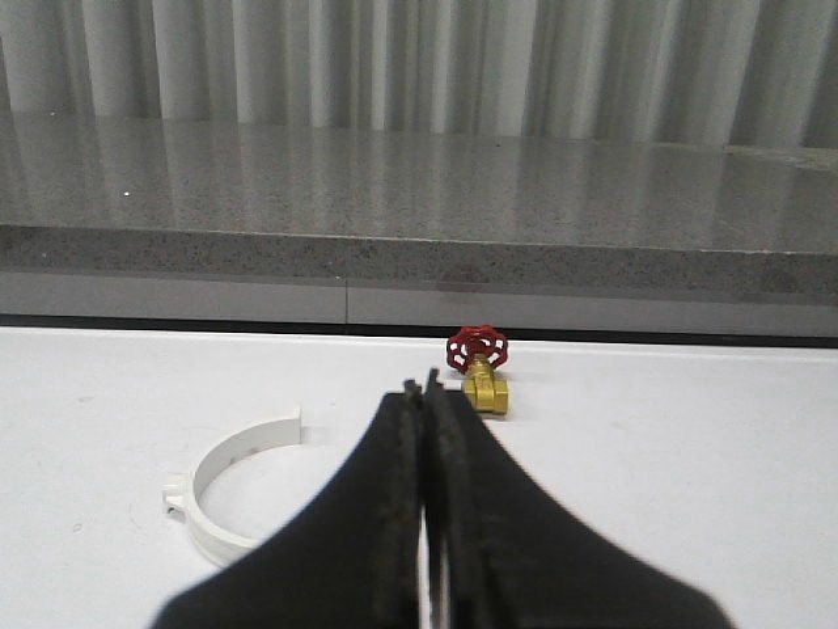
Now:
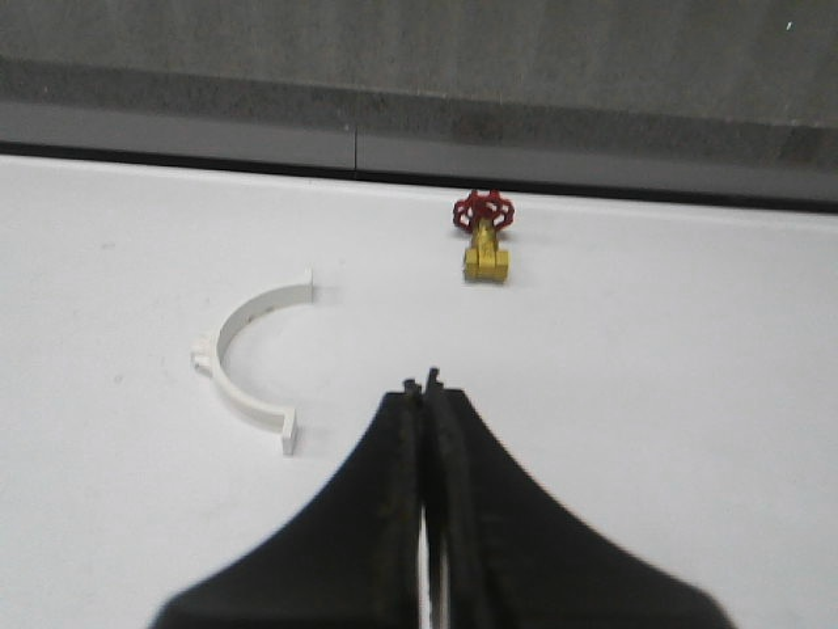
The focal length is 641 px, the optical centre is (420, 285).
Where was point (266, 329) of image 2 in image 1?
[249, 470]
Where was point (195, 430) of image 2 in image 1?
[161, 577]
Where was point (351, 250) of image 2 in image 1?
[342, 393]
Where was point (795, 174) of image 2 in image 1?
[781, 307]
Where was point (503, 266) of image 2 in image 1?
[503, 396]
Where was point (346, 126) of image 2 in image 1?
[337, 276]
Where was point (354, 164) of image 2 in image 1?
[344, 318]
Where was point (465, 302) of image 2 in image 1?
hidden
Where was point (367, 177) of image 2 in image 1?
[358, 330]
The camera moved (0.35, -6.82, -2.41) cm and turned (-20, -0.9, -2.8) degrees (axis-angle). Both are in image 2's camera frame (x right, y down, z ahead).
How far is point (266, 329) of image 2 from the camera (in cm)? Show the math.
In image 1: (249, 470)
Lens distortion: small
Without the rotation = (249, 470) rotated by (20, 0.9, 2.8) degrees = (262, 233)
Shift in y = 233 - 329 = -96 px
Pixels from centre = 233 - 285 = -52 px
Depth = (focal length · move down - pixels from centre · move ahead) / shift = (641 · (-6.82) - (-52) · (-2.41)) / (-96) = (-4371.62 - 125.32) / (-96) = -4496.94 / (-96) = 46.8 cm
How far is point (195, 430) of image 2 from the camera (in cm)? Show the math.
In image 1: (161, 577)
Lens distortion: small
Without the rotation = (161, 577) rotated by (20, 0.9, 2.8) degrees = (186, 323)
Shift in y = 323 - 430 = -107 px
Pixels from centre = 323 - 285 = 38 px
Depth = (focal length · move down - pixels from centre · move ahead) / shift = (641 · (-6.82) - 38 · (-2.41)) / (-107) = (-4371.62 - (-91.58)) / (-107) = -4280.04 / (-107) = 40.0 cm
